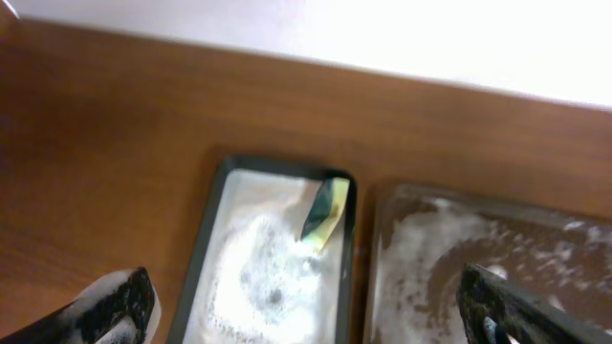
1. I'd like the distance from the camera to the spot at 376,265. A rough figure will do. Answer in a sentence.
As far as I can tell, the spot at 376,265 is 40 centimeters from the camera.
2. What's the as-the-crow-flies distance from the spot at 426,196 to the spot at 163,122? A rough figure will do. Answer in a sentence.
The 3D distance between the spot at 426,196 and the spot at 163,122 comes to 41 centimeters.
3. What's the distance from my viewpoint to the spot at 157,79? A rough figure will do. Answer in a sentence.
Looking through the camera, the spot at 157,79 is about 51 centimeters away.
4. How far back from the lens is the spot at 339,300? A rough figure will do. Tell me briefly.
The scene depth at the spot at 339,300 is 38 centimeters.
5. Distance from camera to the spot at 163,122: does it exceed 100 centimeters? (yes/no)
no
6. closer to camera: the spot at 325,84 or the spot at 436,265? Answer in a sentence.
Of the spot at 436,265 and the spot at 325,84, the one nearer the lens is the spot at 436,265.
